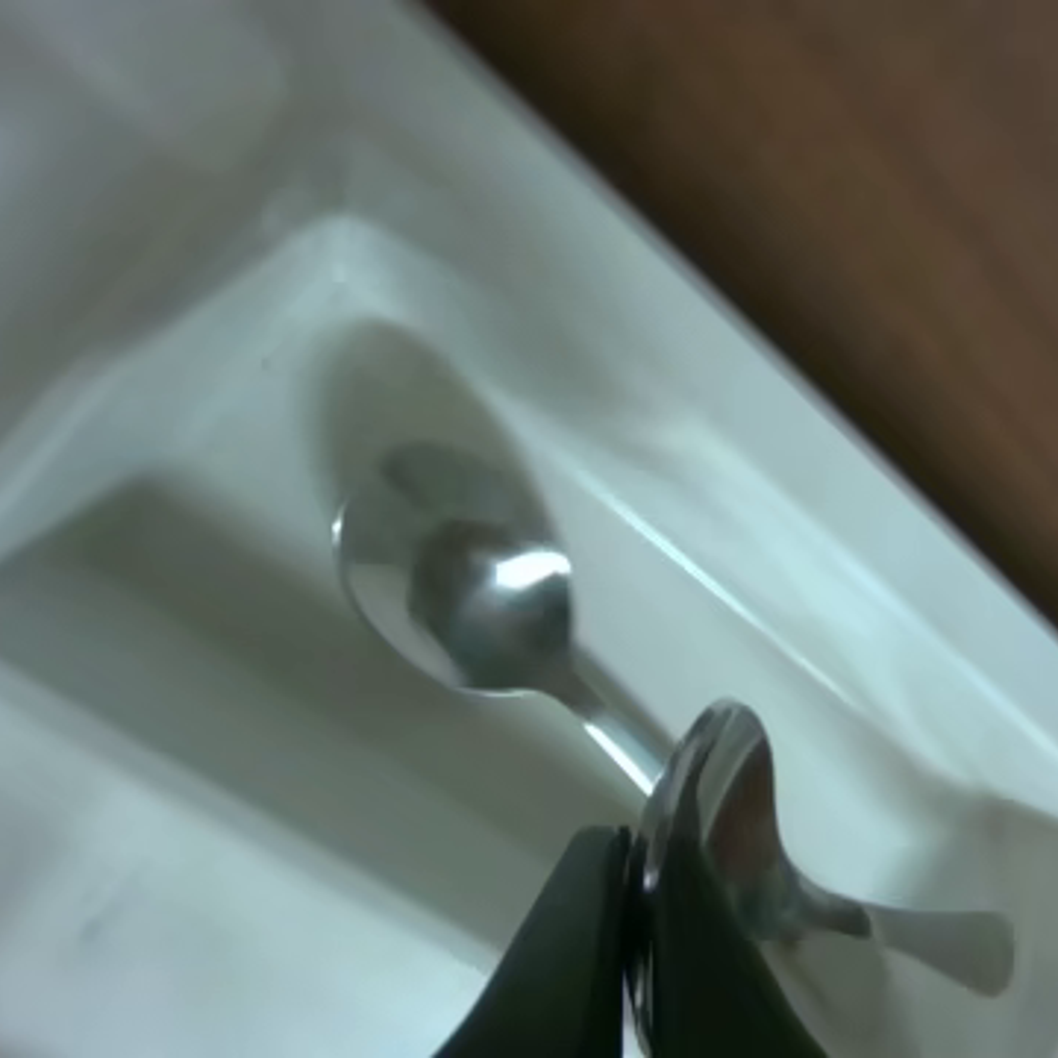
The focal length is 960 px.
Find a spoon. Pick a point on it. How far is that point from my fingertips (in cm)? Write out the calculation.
Where the fingertips would meet: pixel (627, 875), depth ≈ 9.5 cm
Spoon: pixel (451, 556), depth ≈ 20.6 cm
Forward = object depth - fingertip depth = 20.6 - 9.5 = 11.1 cm
Right of the fingertips ≈ -3.8 cm
Down from the fingertips ≈ -2.8 cm
Straight-line distance = sqrt(forward^2 + right^2 + down^2) = sqrt(11.1^2 + (-3.8)^2 + (-2.8)^2) = 12.1 cm
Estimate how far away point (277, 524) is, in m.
0.193
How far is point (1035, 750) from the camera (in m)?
0.218
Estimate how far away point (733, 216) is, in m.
0.236
